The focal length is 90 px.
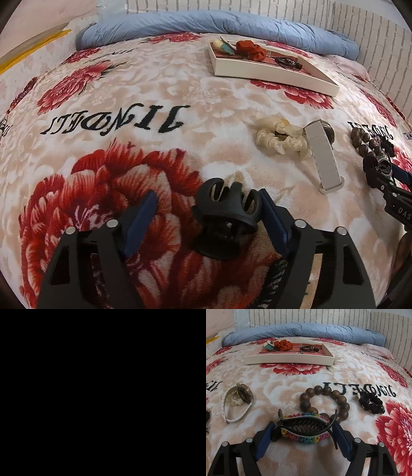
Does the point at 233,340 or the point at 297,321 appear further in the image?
the point at 297,321

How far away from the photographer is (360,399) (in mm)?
170

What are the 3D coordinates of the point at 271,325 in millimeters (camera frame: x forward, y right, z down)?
(746, -381, -725)

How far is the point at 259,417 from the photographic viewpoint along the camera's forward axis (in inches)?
5.31

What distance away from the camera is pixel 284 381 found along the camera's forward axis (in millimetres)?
223

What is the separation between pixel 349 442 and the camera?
0.066 metres

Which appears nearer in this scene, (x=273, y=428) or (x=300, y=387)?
(x=273, y=428)

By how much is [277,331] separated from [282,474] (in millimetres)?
994

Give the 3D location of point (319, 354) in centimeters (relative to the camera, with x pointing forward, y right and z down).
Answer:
(39.0, 4.8, -16.7)

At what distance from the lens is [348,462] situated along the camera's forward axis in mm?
87

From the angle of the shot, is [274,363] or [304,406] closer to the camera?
[304,406]

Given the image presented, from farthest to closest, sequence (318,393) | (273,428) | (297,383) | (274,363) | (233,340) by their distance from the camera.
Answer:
(233,340), (274,363), (297,383), (318,393), (273,428)

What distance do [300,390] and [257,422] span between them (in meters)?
0.113

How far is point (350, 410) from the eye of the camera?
0.163 m

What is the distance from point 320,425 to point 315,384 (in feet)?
0.435

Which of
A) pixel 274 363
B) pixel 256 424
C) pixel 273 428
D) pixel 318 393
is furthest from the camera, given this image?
pixel 274 363

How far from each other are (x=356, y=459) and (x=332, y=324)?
145.0cm

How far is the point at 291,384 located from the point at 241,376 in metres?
0.174

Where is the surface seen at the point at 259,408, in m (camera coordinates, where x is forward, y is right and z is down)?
(0.152, -0.091, 0.029)

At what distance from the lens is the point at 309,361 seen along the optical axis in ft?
0.987

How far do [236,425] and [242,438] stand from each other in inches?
1.16

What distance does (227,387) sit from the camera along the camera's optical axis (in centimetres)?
18.8

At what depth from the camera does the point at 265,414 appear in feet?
0.466
